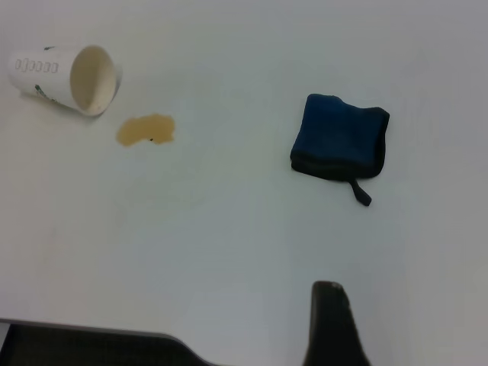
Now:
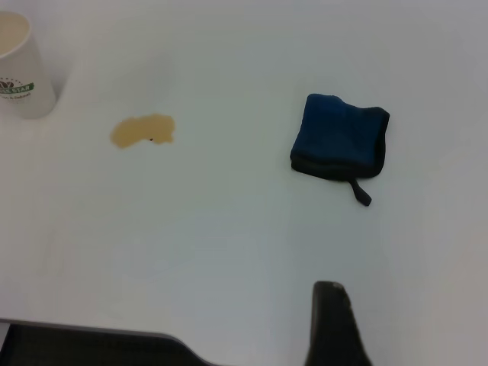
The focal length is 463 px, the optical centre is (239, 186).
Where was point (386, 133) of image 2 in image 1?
[386, 134]
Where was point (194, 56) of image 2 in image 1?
[195, 57]
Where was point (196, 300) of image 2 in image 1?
[195, 299]
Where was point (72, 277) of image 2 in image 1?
[72, 276]
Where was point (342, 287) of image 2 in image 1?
[341, 287]
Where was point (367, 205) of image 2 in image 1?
[367, 205]
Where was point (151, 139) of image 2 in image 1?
[151, 139]
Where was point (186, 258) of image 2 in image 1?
[186, 257]
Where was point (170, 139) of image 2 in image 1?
[170, 139]
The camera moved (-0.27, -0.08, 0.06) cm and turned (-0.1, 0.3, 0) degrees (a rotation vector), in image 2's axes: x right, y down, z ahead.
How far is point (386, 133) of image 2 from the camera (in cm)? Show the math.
Same point in image 1: (386, 134)
Lens distortion: small
With the camera's turn undone = (386, 134) rotated by (0.1, -0.3, 0) degrees = (383, 133)
Disparity in x = 383 - 386 = -3 px, too small to triangulate
Depth by eye ≈ 57.2 cm
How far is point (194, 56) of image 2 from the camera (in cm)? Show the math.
Same point in image 1: (195, 57)
Lens distortion: small
With the camera's turn undone = (195, 57) rotated by (0.1, -0.3, 0) degrees = (193, 56)
Disparity in x = 193 - 194 = -1 px, too small to triangulate
Depth by eye ≈ 67.0 cm
